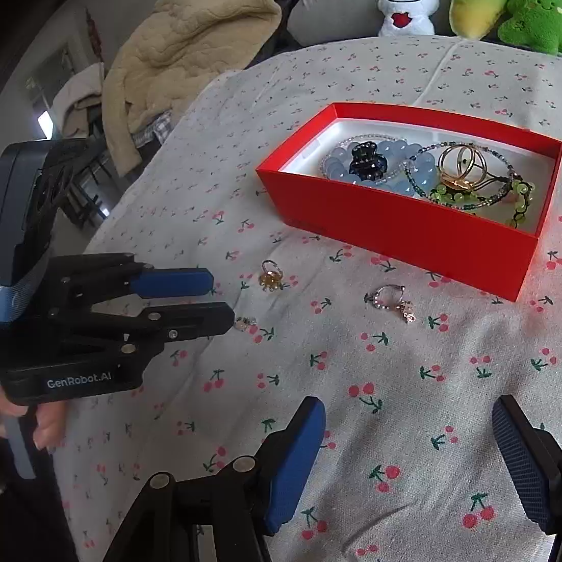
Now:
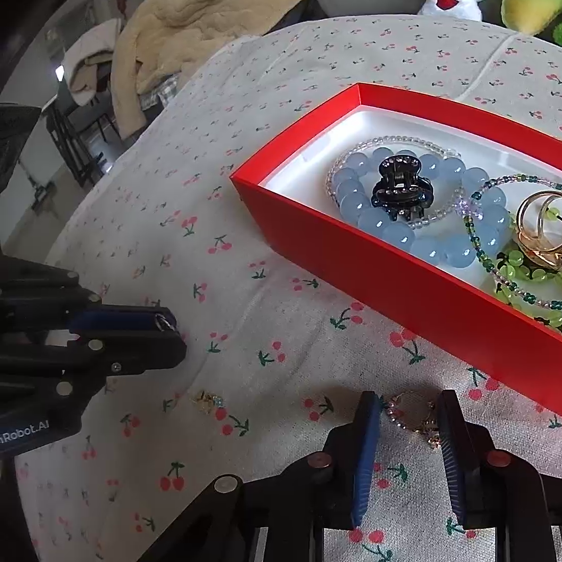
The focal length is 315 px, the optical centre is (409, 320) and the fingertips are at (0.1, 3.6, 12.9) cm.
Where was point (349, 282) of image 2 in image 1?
[341, 229]
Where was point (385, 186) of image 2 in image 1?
[355, 161]
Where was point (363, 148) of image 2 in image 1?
[341, 144]
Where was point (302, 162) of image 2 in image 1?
[302, 159]
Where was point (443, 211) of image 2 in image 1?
[395, 173]
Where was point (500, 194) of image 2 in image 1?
[430, 156]
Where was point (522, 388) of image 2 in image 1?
[467, 280]
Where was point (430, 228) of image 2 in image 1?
[387, 183]
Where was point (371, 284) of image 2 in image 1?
[354, 224]
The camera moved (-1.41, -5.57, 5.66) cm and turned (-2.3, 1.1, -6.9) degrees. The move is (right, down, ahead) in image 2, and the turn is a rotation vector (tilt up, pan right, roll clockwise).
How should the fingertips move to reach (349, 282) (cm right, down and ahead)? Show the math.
Match in image 1: (341, 229)
Lens distortion: too large to triangulate
Depth by eye: about 13.0 cm
Right of the camera = (x - centre x) * depth / focal length = (349 - 409) * 13.0 / 315 = -2.5 cm
Down from the camera = (y - centre y) * depth / focal length = (282 - 320) * 13.0 / 315 = -1.6 cm
From the fingertips = (right, down, depth) - fingertips = (-2.5, -1.6, 13.0) - (0.1, 3.6, 12.9) = (-2.6, -5.2, 0.1) cm
Would the fingertips close on that exact spot? no
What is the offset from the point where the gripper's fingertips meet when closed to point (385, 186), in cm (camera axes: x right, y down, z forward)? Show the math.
Match in image 1: (355, 161)
Lens distortion: too large to triangulate
Depth by eye: about 11.1 cm
Right of the camera: about -0.9 cm
Down from the camera: about -5.0 cm
From the fingertips = (right, down, depth) - fingertips = (-0.9, -5.0, 11.1) - (0.1, 3.6, 12.9) = (-1.0, -8.6, -1.8) cm
Would the fingertips close on that exact spot? no
